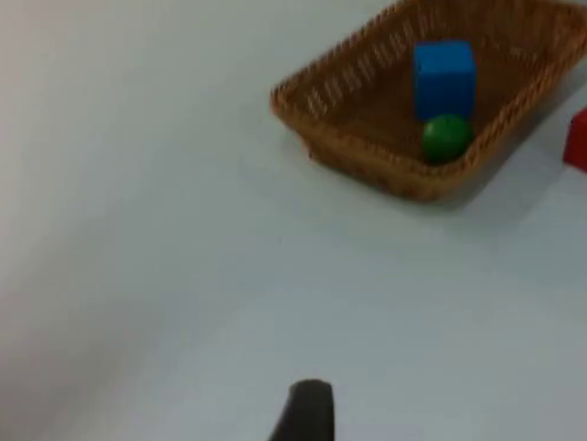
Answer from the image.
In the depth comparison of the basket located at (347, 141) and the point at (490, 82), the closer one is the basket located at (347, 141).
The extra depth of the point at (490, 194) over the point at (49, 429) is 118 millimeters.
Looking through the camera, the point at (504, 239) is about 553 millimeters away.
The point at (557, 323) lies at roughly 490 millimeters from the camera.
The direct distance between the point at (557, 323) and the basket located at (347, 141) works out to 206 millimeters.
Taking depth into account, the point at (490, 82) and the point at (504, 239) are 206 millimeters apart.
